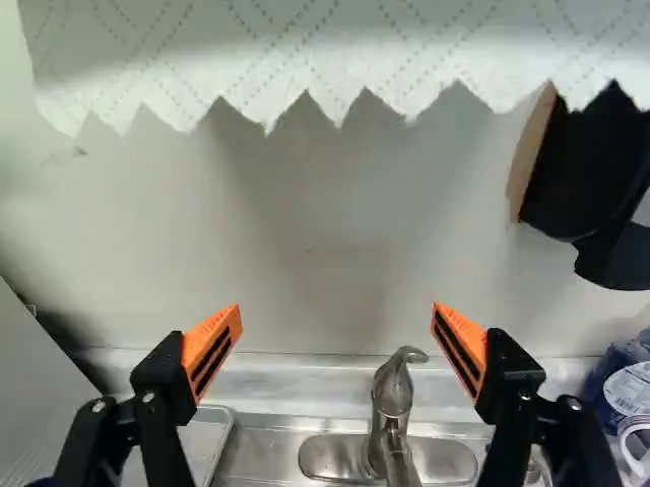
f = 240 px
The distance from the camera to the faucet @ <391, 407> is 26.9 cm.
Between point <93, 453> and point <311, 400>, the greater distance from the camera belongs to point <311, 400>.
Along the camera's viewing axis, point <425, 73> is 6.6 cm out.
Taking depth into account, the faucet @ <391, 407> and point <382, 409> are 1.3 cm apart.
In this image, the depth of point <500, 31> is roughly 6.2 cm.
Comparing point <138, 330> and point <382, 409>, the smaller distance from the camera belongs to point <382, 409>.
Relative to the camera, point <302, 353> sits at a depth of 42.1 cm.
